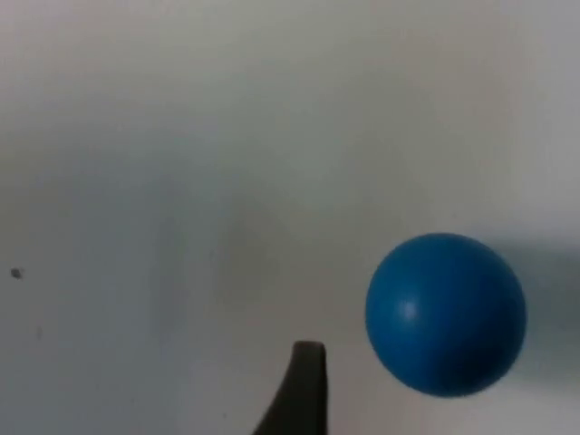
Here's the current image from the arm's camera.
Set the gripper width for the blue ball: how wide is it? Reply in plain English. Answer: Around 0.044 m across.
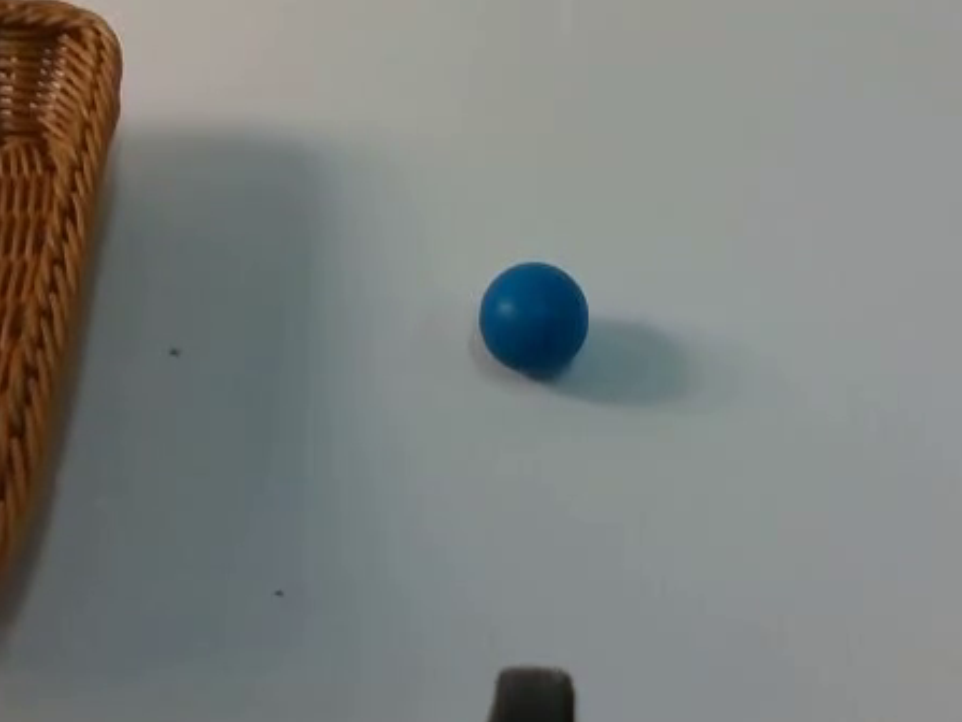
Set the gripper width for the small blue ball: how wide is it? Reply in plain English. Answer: Around 0.042 m across.
